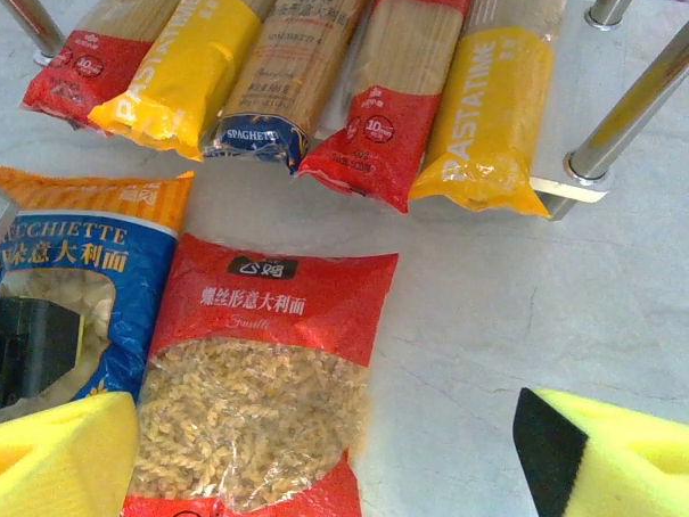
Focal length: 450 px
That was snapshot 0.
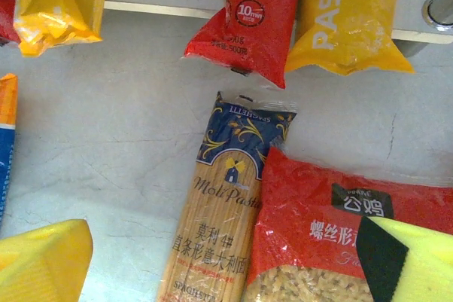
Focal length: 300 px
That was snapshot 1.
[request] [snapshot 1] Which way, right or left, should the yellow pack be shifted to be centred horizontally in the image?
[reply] Right
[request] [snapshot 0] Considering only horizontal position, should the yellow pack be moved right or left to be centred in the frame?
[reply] Right
